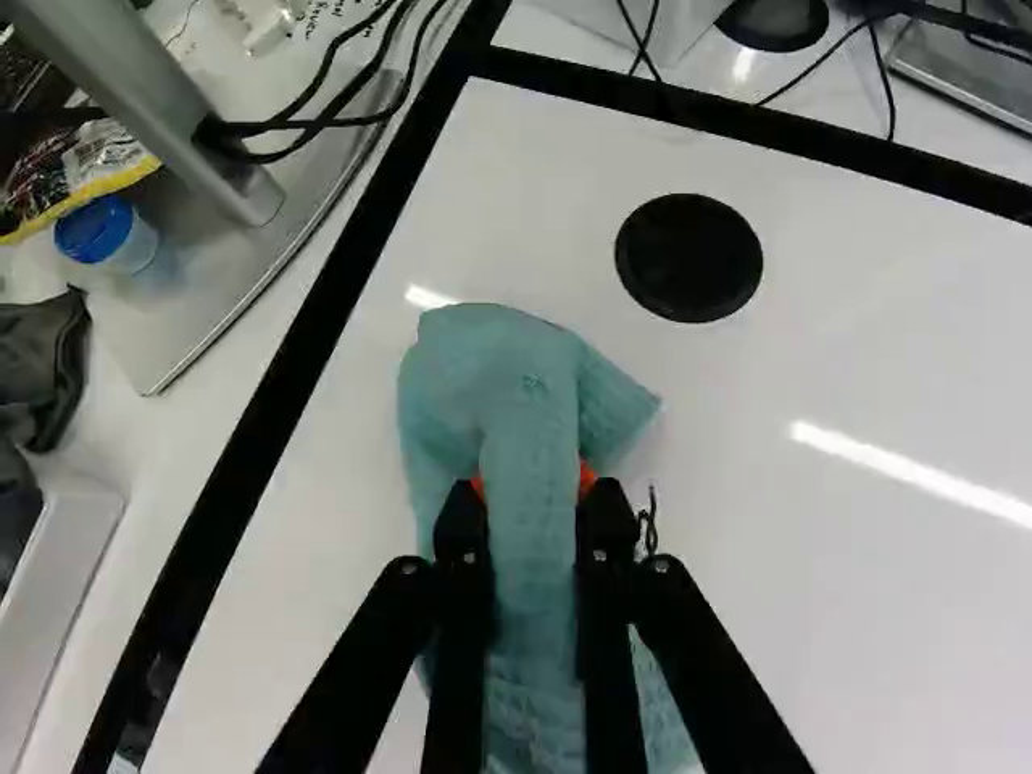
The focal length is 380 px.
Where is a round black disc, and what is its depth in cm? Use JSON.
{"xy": [689, 253], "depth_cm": 23.8}
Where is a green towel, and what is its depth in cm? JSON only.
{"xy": [507, 399], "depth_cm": 14.4}
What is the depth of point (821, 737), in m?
0.178
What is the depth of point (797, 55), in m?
0.264
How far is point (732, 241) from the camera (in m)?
0.239
